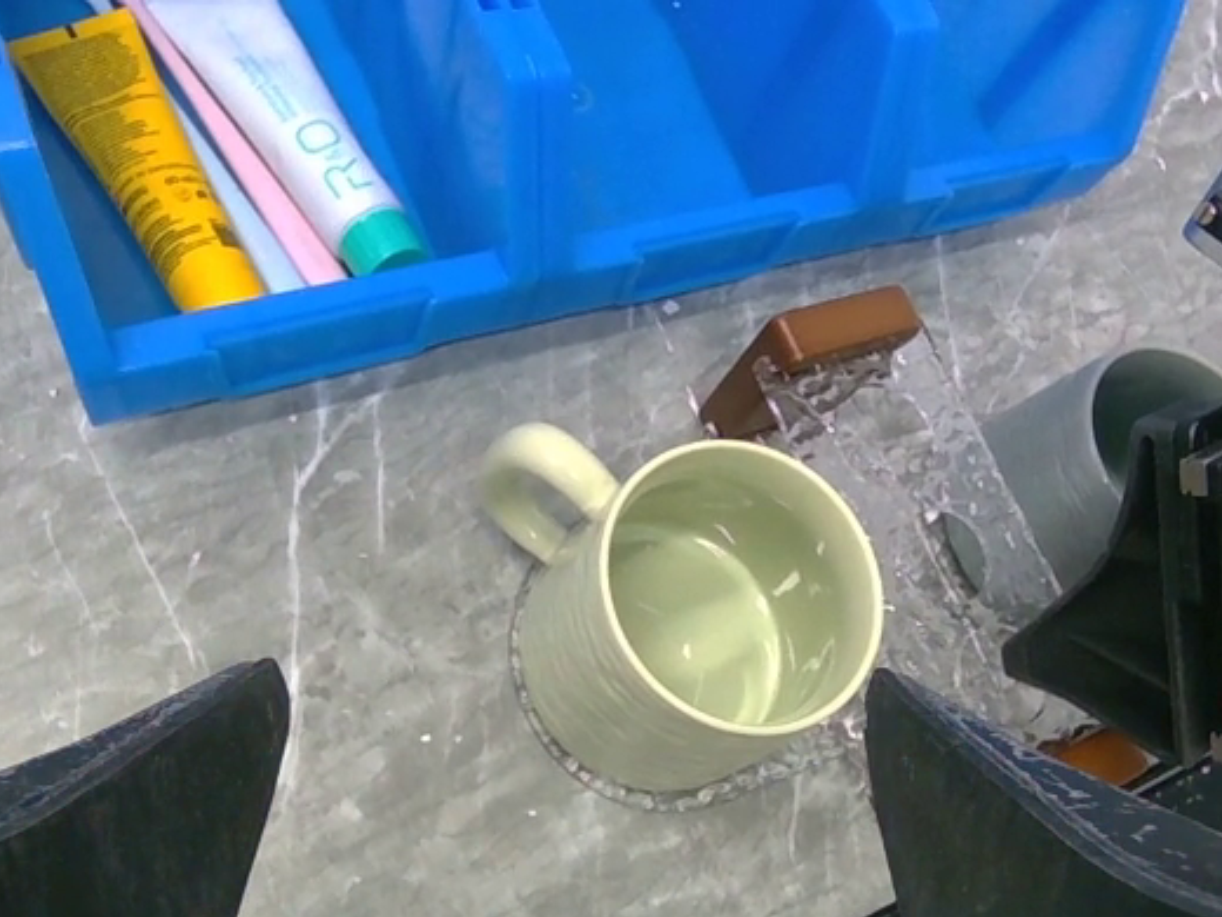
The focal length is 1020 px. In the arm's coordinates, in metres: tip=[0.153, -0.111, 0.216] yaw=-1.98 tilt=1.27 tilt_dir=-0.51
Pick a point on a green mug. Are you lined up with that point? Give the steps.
Green mug: pixel (701, 617)
Going straight down, the gripper lands at: (398, 836)
Error right in the picture ≈ 0.105 m
Error up in the picture ≈ 0.084 m
Picture right, in the arm's axes = (cos(yaw), sin(yaw)) = (cos(-1.98), sin(-1.98)) = (-0.398, -0.917)
Picture up, in the arm's axes = (-sin(yaw), cos(yaw)) = (0.917, -0.398)
Move = error right · picture right + error up · picture up = 0.105 · (-0.398, -0.917) + 0.084 · (0.917, -0.398) = (0.035, -0.130) m
Goal = tip + move = (0.153, -0.111) + (0.035, -0.130) = (0.188, -0.241) m
Distance to move = √(0.035² + (-0.130)²) = 0.135 m
Lined up (within 0.02 m)? 0.135 ≥ 0.02, so no
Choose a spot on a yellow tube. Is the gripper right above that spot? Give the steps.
Yellow tube: pixel (85, 59)
Going straight down, the gripper lands at: (398, 836)
Error right in the picture ≈ -0.140 m
Error up in the picture ≈ 0.270 m
Picture right, in the arm's axes = (cos(yaw), sin(yaw)) = (cos(-1.98), sin(-1.98)) = (-0.398, -0.917)
Picture up, in the arm's axes = (-sin(yaw), cos(yaw)) = (0.917, -0.398)
Move = error right · picture right + error up · picture up = -0.140 · (-0.398, -0.917) + 0.270 · (0.917, -0.398) = (0.303, 0.021) m
Goal = tip + move = (0.153, -0.111) + (0.303, 0.021) = (0.456, -0.090) m
Distance to move = √(0.303² + 0.021²) = 0.304 m
Lined up (within 0.02 m)? 0.304 ≥ 0.02, so no
